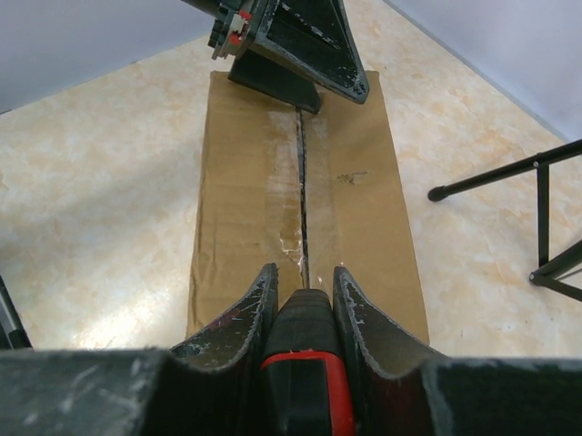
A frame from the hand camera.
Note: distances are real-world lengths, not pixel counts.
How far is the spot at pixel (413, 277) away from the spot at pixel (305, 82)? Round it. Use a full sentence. distance from the spot at pixel (413, 277) to the spot at pixel (305, 82) is roughly 18 cm
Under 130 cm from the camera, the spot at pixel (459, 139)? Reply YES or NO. YES
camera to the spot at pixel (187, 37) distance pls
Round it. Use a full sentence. The spot at pixel (187, 37) has a depth from the camera of 66 cm.
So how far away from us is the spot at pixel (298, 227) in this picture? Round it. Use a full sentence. In camera coordinates, the spot at pixel (298, 227) has a depth of 28 cm.
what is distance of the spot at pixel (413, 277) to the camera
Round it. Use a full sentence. The spot at pixel (413, 277) lies at roughly 26 cm from the camera.
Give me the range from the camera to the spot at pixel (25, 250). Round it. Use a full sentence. From the lens, the spot at pixel (25, 250) is about 46 cm away.
